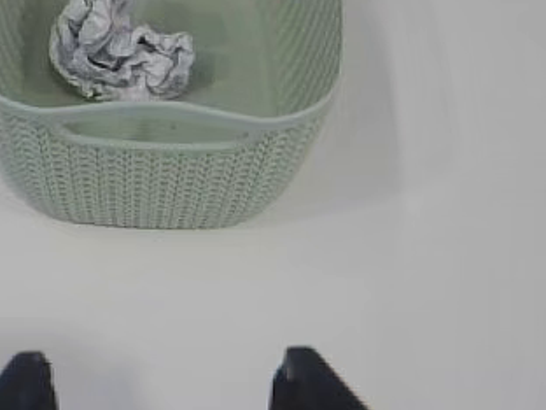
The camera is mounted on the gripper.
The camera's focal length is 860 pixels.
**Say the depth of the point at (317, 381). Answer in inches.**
4.2 in

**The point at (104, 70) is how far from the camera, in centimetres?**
40.4 cm

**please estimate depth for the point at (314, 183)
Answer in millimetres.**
419 mm

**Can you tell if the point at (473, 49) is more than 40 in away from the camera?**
no

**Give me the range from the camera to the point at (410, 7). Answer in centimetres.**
50.4 cm

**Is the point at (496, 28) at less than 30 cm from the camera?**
no

